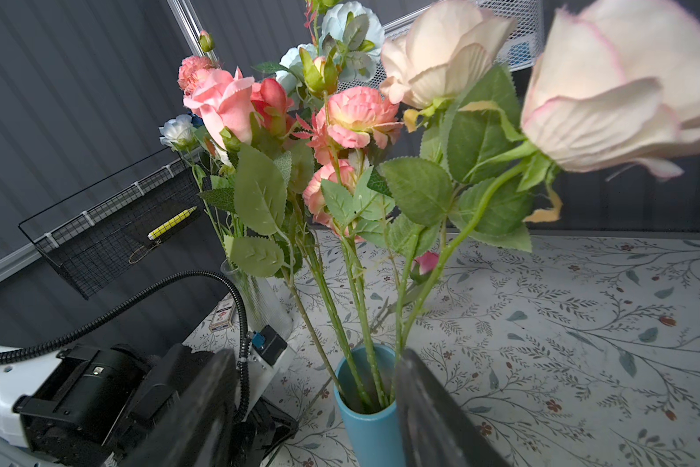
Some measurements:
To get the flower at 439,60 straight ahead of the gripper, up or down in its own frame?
up

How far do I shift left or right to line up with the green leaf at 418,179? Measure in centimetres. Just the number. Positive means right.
6.0

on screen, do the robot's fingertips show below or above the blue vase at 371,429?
above

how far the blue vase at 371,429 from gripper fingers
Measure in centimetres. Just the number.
21.0

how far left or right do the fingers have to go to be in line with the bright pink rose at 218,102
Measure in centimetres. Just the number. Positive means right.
-6.9

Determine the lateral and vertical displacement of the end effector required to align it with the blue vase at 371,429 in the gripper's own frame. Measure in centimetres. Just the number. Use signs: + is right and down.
(4.8, 18.9)

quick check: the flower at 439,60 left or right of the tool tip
right

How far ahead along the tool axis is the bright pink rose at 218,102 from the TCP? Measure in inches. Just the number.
6.5

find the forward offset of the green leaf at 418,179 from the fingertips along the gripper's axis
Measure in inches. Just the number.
3.6

